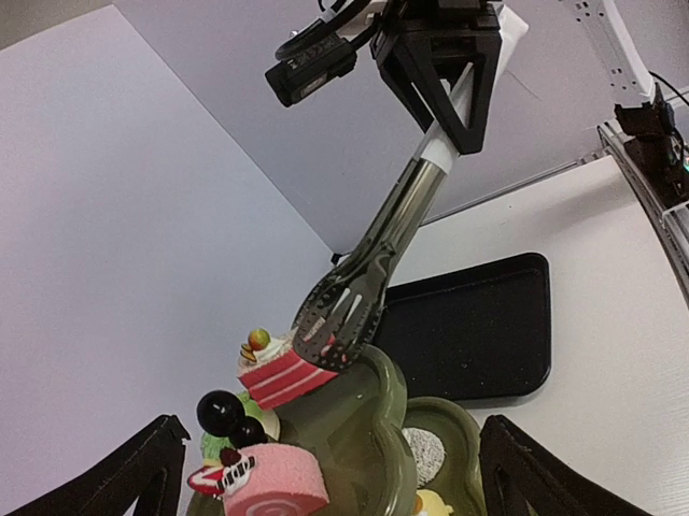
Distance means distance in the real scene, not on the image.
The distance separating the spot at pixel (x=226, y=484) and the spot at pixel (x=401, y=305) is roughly 54 centimetres.
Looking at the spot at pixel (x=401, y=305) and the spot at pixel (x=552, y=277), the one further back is the spot at pixel (x=401, y=305).
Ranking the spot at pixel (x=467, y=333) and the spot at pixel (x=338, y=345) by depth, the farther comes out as the spot at pixel (x=467, y=333).
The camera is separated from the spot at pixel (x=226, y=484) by 16 centimetres.
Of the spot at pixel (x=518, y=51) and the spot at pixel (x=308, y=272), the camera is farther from the spot at pixel (x=308, y=272).
